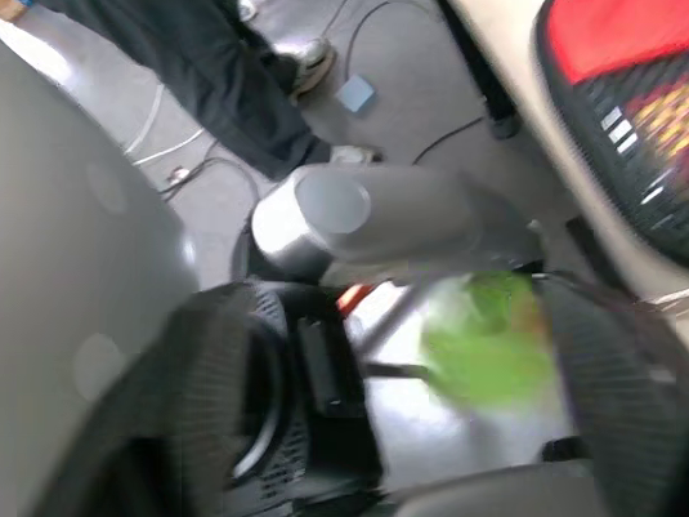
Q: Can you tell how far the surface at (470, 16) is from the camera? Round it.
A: roughly 23cm
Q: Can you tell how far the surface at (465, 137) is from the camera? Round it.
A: roughly 102cm
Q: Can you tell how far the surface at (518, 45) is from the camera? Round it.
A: roughly 22cm
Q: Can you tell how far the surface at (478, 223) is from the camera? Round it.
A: roughly 46cm
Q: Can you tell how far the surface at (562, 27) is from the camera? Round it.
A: roughly 20cm
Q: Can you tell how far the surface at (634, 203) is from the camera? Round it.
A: roughly 18cm
